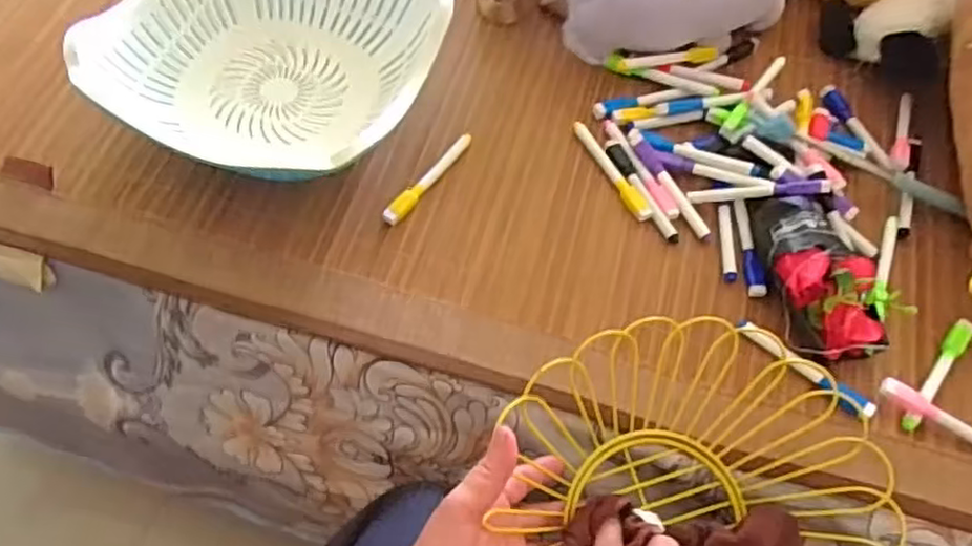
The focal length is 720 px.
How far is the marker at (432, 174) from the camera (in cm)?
61.5
